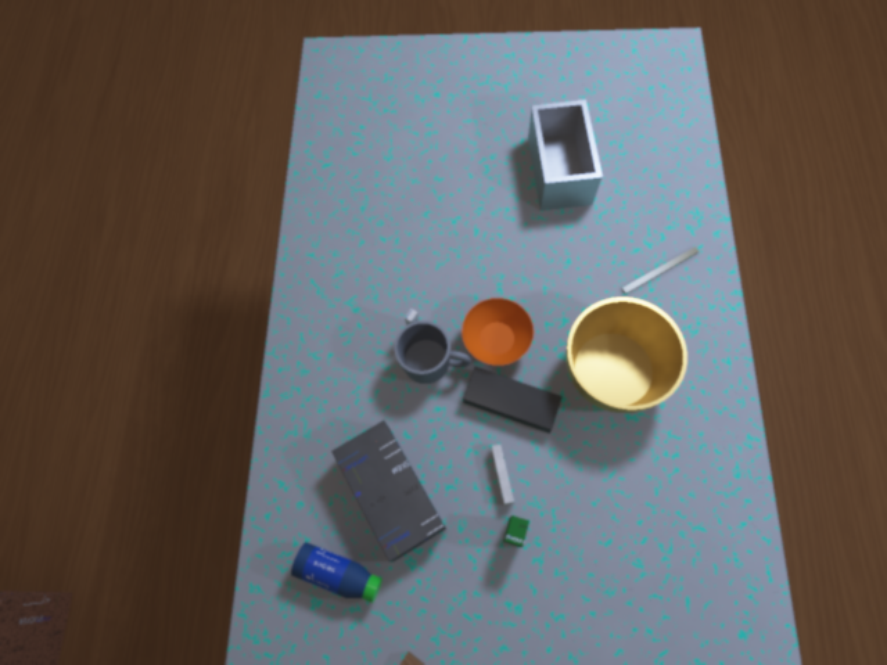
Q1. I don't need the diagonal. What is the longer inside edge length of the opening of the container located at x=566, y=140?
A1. 4.7 inches

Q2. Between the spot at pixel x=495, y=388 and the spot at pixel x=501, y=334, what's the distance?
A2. 3.4 inches

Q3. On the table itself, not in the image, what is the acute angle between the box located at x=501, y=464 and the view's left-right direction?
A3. 79°

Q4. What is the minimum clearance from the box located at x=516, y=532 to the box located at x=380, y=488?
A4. 2.9 inches

